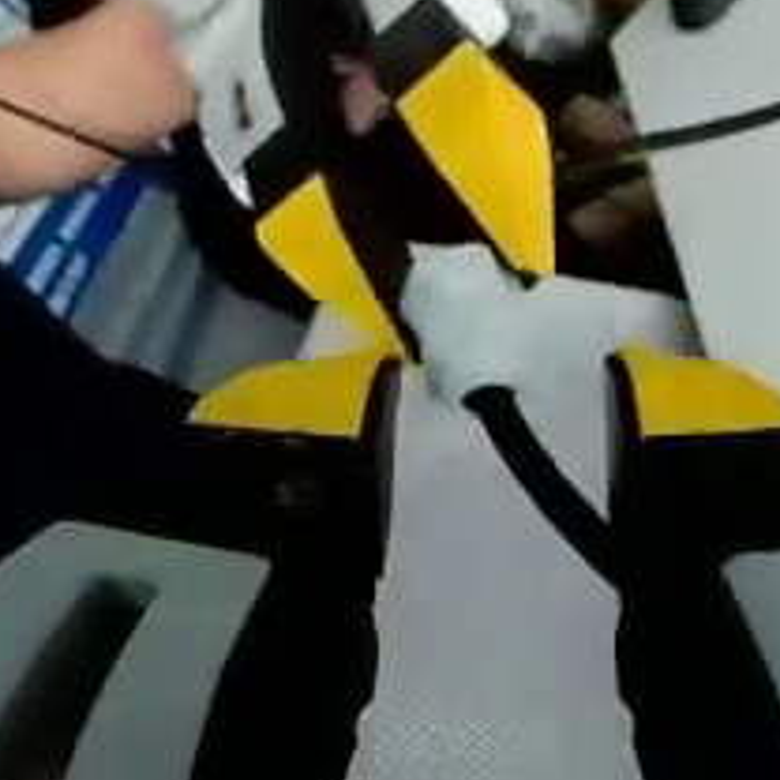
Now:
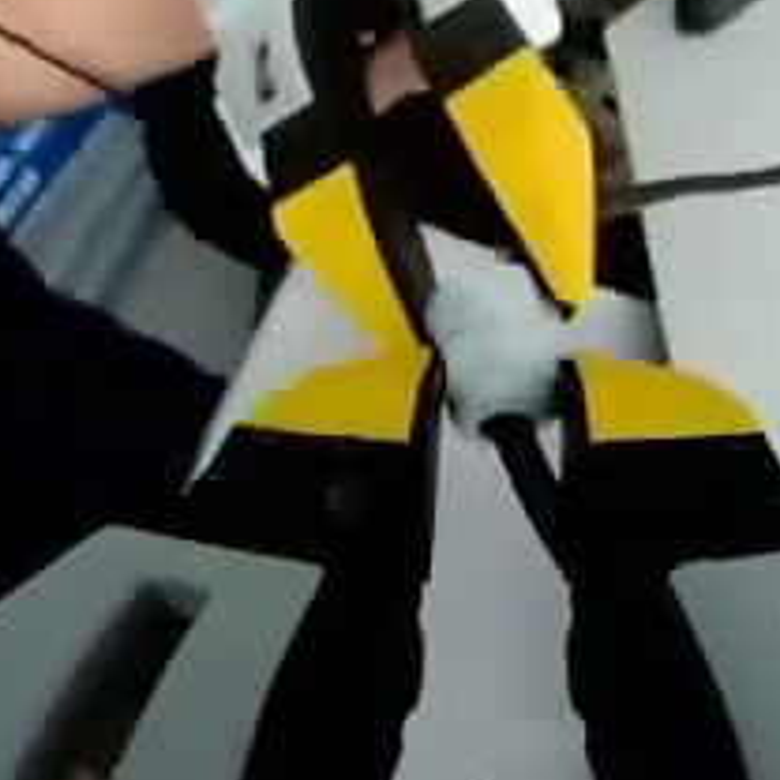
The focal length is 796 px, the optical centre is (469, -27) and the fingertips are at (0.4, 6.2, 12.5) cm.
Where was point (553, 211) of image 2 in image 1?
[509, 193]
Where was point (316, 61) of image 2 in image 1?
[287, 88]
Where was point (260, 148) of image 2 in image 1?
[243, 175]
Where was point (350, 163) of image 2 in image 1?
[320, 174]
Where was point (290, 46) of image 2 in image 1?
[263, 78]
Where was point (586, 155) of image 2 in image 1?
[541, 137]
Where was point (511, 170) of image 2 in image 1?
[465, 159]
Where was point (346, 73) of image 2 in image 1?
[318, 97]
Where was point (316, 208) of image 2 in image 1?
[292, 220]
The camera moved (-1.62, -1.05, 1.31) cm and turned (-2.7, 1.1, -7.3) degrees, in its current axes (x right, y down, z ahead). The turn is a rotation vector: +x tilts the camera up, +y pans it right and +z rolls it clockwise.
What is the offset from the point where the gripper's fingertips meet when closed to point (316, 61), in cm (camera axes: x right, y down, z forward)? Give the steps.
Same point in image 1: (287, 88)
Lens distortion: small
Corrected for the turn = (287, 88) rotated by (2.7, -1.1, 7.3) degrees = (261, 26)
Parallax in x = 261 - 316 = -55 px
Pixels from centre = 261 - 469 = -208 px
Depth = (focal length * move right - pixels from centre * move ahead) / parallax = (796 * (-1.62) - (-208) * 1.31) / (-55) = (-1289.52 - (-272.48)) / (-55) = -1017.04 / (-55) = 18.5 cm
Right of the camera = (x - centre x) * depth / focal length = (316 - 469) * 18.5 / 796 = -3.6 cm
Down from the camera = (y - centre y) * depth / focal length = (61 - (-27)) * 18.5 / 796 = 2.0 cm
From the fingertips = (right, down, depth) - fingertips = (-3.6, 2.0, 18.5) - (0.4, 6.2, 12.5) = (-4.0, -4.2, 6.0) cm
Between the fingers? no
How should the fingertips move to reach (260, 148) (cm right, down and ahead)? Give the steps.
Same point in image 1: (243, 175)
Lens distortion: small
Corrected for the turn = (243, 175) rotated by (2.7, -1.1, 7.3) degrees = (207, 106)
Parallax in x = 207 - 260 = -53 px
Pixels from centre = 207 - 469 = -262 px
Depth = (focal length * move right - pixels from centre * move ahead) / parallax = (796 * (-1.62) - (-262) * 1.31) / (-53) = (-1289.52 - (-343.22)) / (-53) = -946.3 / (-53) = 17.9 cm
Right of the camera ~ -4.9 cm
Down from the camera ~ 4.1 cm
From the fingertips = (right, down, depth) - fingertips = (-4.9, 4.1, 17.9) - (0.4, 6.2, 12.5) = (-5.3, -2.1, 5.4) cm
Between the fingers? no
